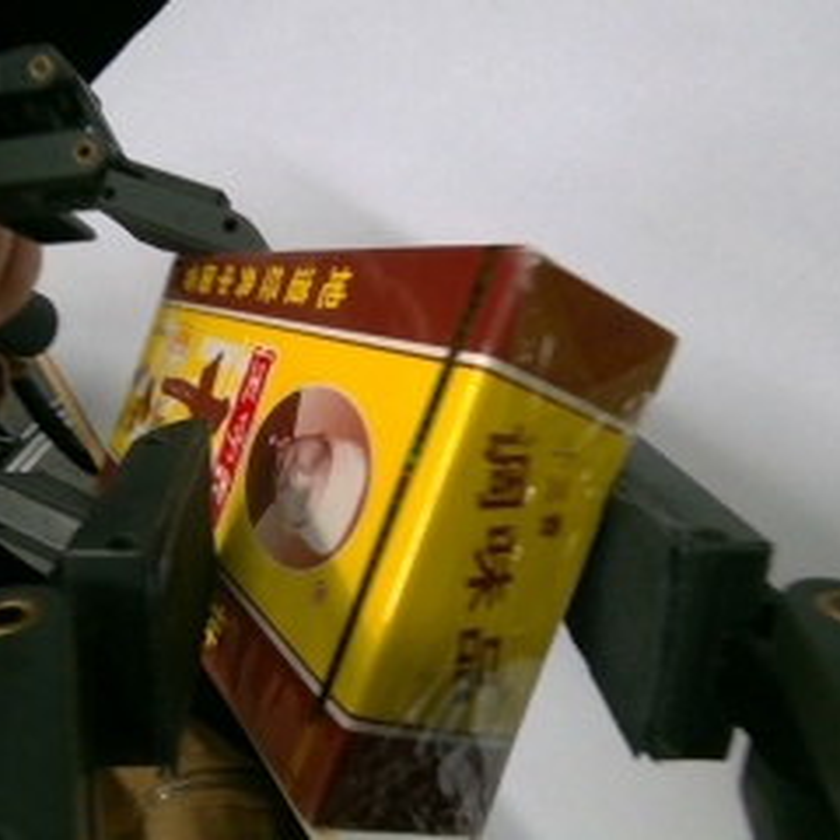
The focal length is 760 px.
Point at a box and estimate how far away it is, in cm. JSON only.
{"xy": [421, 383], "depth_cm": 8.5}
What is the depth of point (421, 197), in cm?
33.7
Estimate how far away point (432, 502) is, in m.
0.08
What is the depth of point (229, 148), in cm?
42.2
